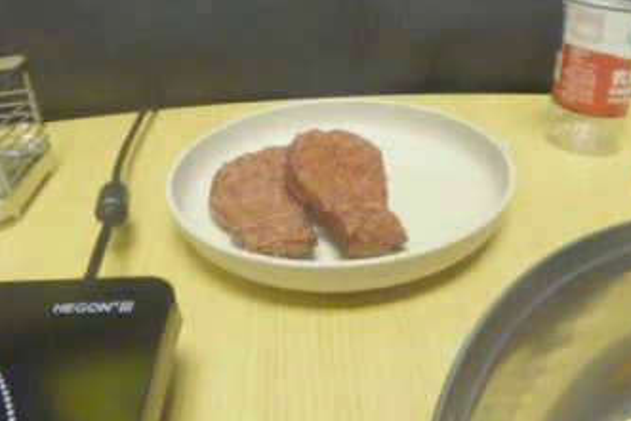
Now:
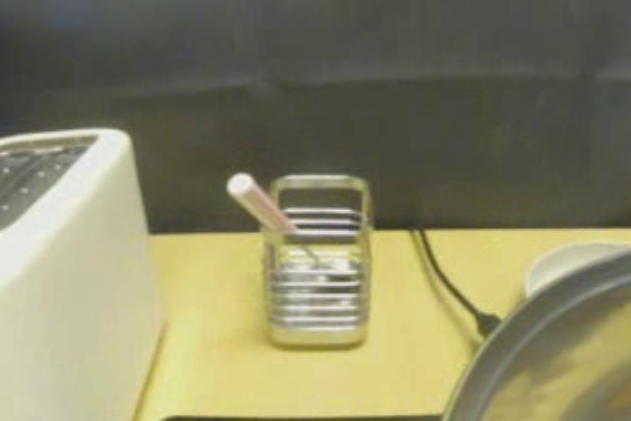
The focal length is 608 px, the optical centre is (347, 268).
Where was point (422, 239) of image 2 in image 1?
[150, 117]
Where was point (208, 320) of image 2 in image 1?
out of view
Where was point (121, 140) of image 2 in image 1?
out of view
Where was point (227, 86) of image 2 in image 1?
out of view
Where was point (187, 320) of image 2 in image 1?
out of view
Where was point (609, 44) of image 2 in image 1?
out of view
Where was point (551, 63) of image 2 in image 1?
out of view
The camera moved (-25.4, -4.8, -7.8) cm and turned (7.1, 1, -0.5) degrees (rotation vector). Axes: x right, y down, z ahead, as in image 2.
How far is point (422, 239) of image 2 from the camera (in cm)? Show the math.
Match in image 1: (150, 117)
Lens distortion: too large to triangulate
Estimated depth ≈ 58.4 cm
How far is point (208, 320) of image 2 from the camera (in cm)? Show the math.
Match in image 1: out of view, so can't triangulate
Estimated depth ≈ 47.5 cm
